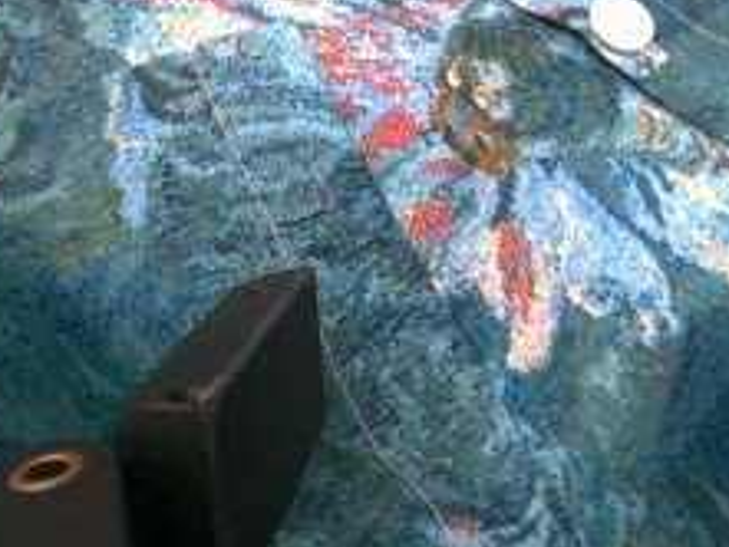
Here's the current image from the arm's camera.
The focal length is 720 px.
Prompt: Which lies at a shorter distance from the camera: point [255, 469] or point [707, 77]?
Response: point [255, 469]

Prompt: Depth comparison between point [291, 525] and point [100, 466]: which is farther?
Response: point [291, 525]

Prompt: Depth check: which is nearer the camera, point [74, 430] or point [380, 196]?
Response: point [74, 430]

Prompt: In this picture, how far from the camera is point [192, 317], in m? Number only.
Response: 0.101

Prompt: Measure how far point [255, 469] and point [291, 525] are from each other. In m, please. Number only.
Response: 0.032

